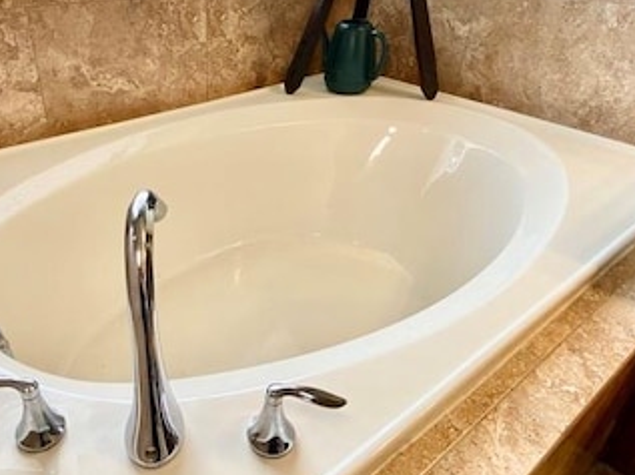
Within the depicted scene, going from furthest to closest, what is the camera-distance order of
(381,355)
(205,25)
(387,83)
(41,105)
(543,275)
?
(387,83) > (205,25) > (41,105) > (543,275) > (381,355)

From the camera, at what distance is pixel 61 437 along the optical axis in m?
0.53

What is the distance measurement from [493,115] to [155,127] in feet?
2.84

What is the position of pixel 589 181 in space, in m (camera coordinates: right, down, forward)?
(0.53, -0.12, 1.21)

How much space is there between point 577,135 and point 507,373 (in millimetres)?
852

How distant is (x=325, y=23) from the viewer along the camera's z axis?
1562 mm

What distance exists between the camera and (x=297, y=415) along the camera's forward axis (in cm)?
61

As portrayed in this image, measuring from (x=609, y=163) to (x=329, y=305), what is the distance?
69 cm

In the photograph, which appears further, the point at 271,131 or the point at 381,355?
the point at 271,131

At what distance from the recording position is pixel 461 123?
1.45 metres

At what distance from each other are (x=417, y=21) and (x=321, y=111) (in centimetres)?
33

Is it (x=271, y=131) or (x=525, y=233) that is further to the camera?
(x=271, y=131)

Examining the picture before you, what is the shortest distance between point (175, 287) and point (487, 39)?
1.05m

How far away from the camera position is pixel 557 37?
141cm

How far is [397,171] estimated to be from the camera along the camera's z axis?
1.48m

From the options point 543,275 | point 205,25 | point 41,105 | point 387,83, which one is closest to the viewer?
point 543,275

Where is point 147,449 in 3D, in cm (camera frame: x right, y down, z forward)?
(-17, 21, 52)

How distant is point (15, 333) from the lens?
3.02ft

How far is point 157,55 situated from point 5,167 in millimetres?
472

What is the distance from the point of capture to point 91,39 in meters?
1.15

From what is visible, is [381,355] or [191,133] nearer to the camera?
[381,355]

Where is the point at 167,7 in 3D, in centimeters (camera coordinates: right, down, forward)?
(-37, -56, 126)

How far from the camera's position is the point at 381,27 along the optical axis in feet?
5.63
